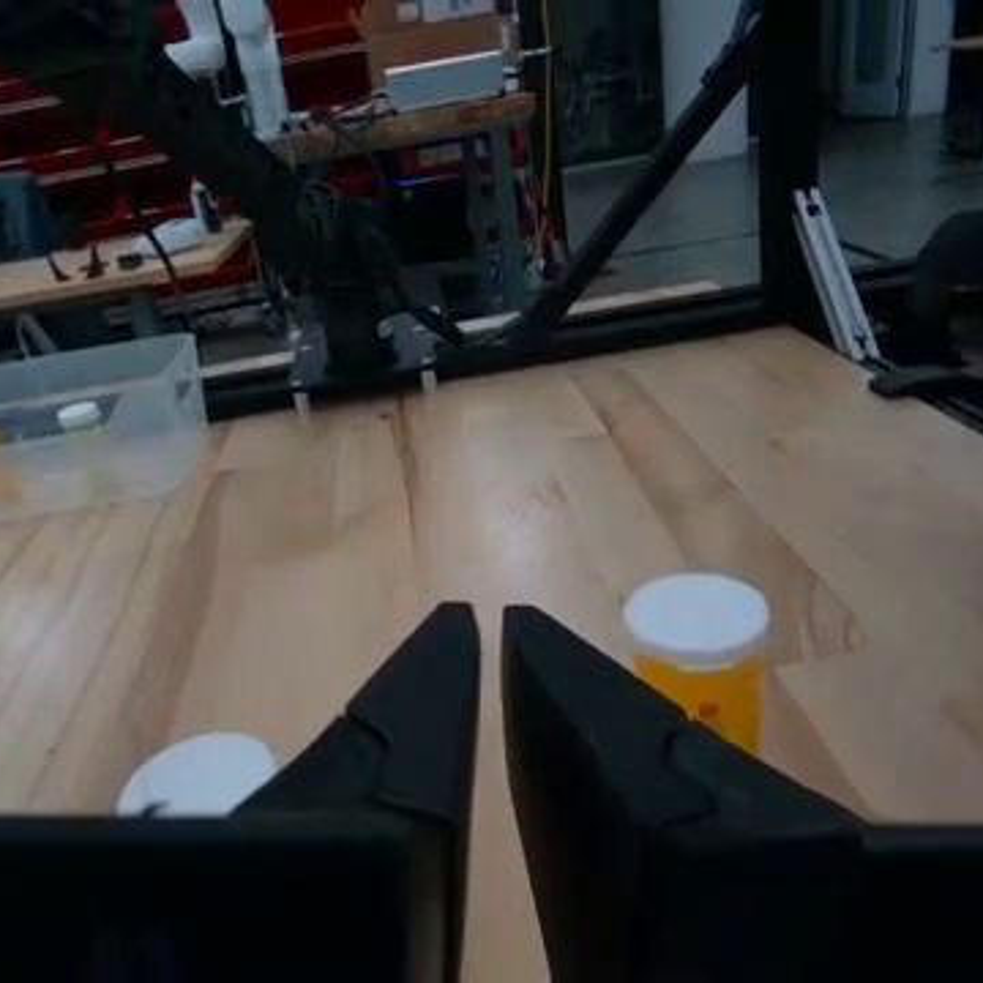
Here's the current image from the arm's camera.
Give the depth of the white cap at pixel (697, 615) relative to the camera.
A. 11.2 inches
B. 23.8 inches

A. 11.2 inches

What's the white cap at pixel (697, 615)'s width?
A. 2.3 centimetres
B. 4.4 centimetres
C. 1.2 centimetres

B. 4.4 centimetres

